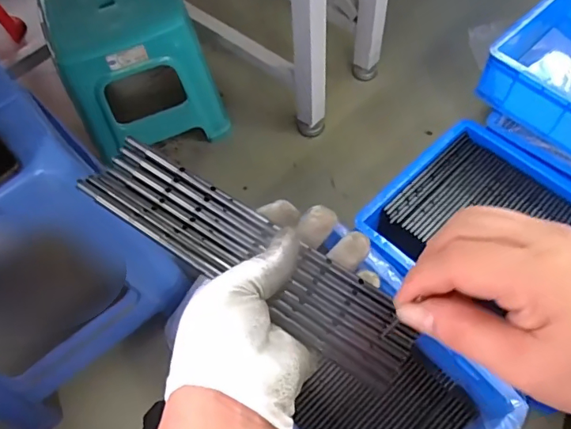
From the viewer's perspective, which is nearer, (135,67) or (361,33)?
(135,67)

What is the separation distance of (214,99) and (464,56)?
575 mm

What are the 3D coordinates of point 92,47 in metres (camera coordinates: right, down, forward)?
(-0.308, -0.265, 0.770)

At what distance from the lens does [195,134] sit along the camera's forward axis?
96.8 cm

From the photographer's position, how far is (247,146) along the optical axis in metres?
0.980

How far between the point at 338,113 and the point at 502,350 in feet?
3.049

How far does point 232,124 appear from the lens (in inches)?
40.19

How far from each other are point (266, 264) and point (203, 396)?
0.265ft

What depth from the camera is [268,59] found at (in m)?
0.942

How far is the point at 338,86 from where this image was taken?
110.2 cm

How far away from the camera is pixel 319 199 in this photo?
3.079 feet

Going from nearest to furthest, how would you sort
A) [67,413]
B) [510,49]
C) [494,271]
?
[494,271]
[67,413]
[510,49]

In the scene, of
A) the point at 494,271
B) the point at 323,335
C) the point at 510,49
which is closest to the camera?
the point at 494,271

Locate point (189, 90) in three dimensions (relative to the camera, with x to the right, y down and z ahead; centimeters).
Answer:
(-17.8, -23.0, 89.8)

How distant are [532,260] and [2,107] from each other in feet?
1.727

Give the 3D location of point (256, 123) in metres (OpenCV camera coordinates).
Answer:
(-0.060, -0.188, 1.005)

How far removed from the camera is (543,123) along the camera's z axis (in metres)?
0.831

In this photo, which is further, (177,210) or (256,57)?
(256,57)

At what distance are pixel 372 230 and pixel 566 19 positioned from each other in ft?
2.051

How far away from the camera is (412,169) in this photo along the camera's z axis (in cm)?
85.2

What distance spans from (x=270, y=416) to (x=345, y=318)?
0.083 m

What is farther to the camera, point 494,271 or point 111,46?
point 111,46

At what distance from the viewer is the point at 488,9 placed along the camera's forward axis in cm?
110.2
